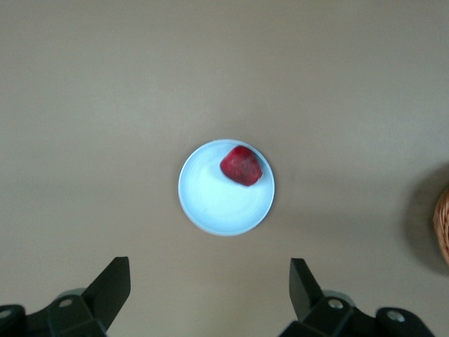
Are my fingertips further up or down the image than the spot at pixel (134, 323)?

Up.

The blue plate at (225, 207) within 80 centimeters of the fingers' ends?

Yes.

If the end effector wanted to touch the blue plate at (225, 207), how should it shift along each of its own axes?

Right 0.7 centimeters, down 5.2 centimeters, forward 41.8 centimeters.

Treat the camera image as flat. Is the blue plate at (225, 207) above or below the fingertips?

Above.

